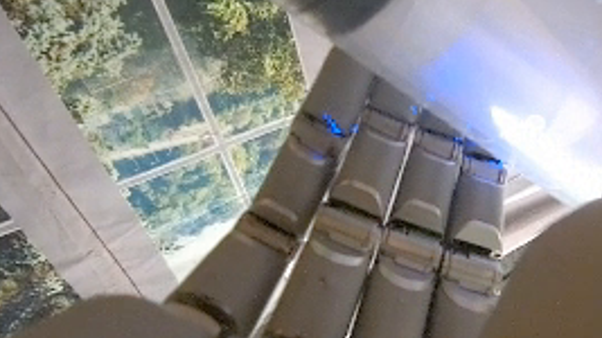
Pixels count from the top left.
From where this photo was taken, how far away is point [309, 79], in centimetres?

63.4 cm

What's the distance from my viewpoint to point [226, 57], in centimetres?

59.5 cm

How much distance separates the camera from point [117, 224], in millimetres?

651 mm

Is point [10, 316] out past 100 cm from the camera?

no

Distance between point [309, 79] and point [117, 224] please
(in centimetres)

26.7 cm

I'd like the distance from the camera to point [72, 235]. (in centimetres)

64.2 cm

